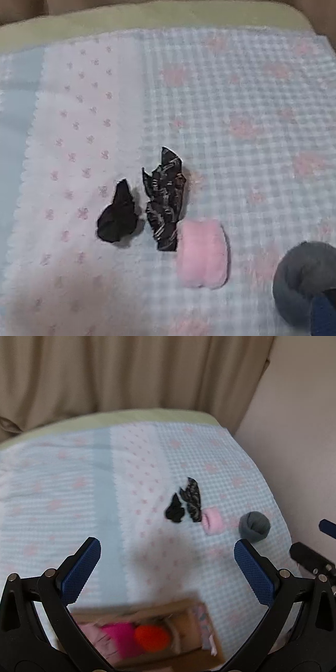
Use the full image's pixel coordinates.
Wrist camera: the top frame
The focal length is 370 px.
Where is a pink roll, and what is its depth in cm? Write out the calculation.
Position in the image: (202, 253)
Edges: (202, 287), (204, 219)
Apparent span = sqrt((204 - 202)^2 + (287 - 219)^2) = 68 px
Real span ≈ 7.5 cm
Depth = focal length * real span / apparent span = 370 * 7.5 / 68 = 40.8 cm
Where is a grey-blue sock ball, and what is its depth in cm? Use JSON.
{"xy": [315, 279], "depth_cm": 32.6}
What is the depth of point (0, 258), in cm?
44.3
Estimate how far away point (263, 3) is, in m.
0.718
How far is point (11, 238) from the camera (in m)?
0.457
